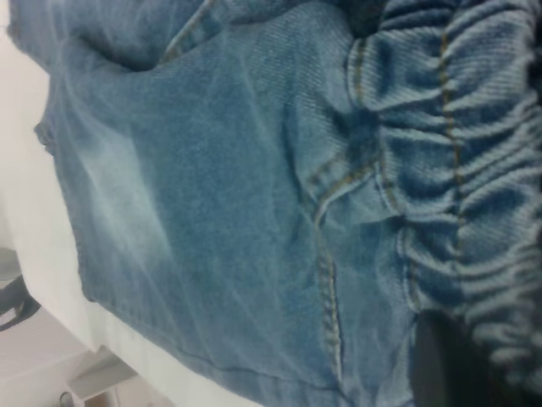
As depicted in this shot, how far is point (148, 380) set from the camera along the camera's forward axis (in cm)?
44.6

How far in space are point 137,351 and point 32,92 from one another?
288 mm

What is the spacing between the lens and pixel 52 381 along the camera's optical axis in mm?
2969

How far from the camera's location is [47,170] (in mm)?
559

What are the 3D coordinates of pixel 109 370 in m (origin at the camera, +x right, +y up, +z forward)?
(-0.932, -0.969, 3.089)

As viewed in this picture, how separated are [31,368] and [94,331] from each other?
103.20 inches

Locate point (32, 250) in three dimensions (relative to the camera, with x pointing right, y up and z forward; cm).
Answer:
(-34.0, -6.2, 75.5)

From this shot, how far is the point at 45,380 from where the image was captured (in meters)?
2.94

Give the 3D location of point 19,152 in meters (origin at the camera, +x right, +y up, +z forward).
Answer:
(-0.309, 0.070, 0.653)

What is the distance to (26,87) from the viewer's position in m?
0.55

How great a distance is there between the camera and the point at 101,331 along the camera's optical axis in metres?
0.54

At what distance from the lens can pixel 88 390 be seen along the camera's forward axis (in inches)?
116.90

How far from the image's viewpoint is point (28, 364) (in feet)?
9.24

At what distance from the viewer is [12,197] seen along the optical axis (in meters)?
0.78
